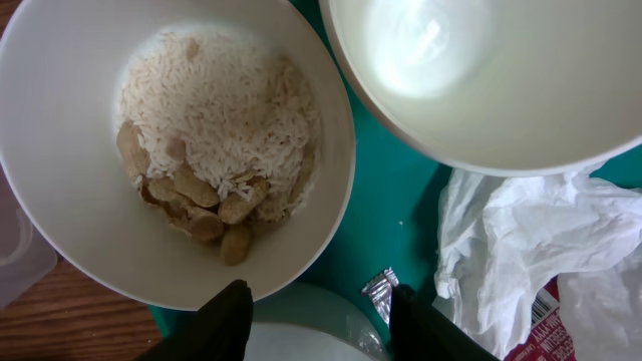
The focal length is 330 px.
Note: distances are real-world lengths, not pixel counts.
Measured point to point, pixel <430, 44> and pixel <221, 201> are 0.109 metres apart.
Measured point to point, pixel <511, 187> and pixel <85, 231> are 0.162 metres apart.
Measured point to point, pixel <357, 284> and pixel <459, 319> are 0.056 metres apart.
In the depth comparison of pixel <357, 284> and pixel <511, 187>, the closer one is pixel <511, 187>.
